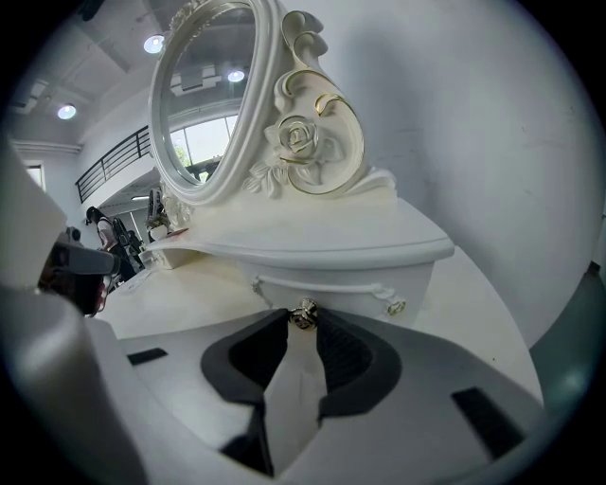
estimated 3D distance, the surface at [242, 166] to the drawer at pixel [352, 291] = 246 mm.
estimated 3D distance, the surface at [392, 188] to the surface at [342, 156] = 77 mm.
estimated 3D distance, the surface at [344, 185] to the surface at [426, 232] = 122 mm.
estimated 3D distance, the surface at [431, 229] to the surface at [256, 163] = 248 mm.
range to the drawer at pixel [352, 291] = 97 mm.
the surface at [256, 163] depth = 216 mm.
